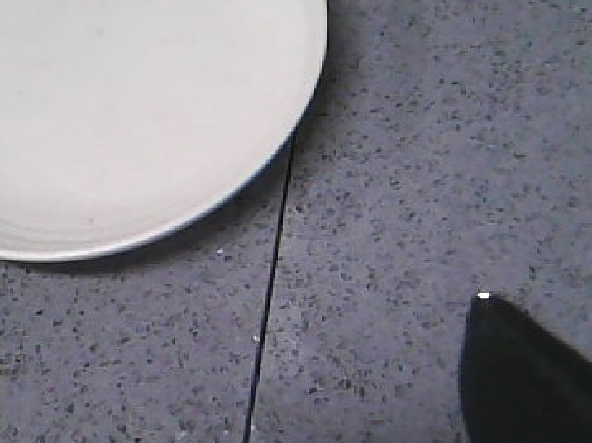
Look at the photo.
1. Where does the plate at (90, 57) sit laterally compared with the fingertips? (Unit: m) Tell me briefly.
From here, 0.057 metres left.
2. How far away along the pointing direction is the plate at (90, 57) from the gripper fingertips? (Unit: m) Tell me briefly.
About 0.241 metres, forward only.
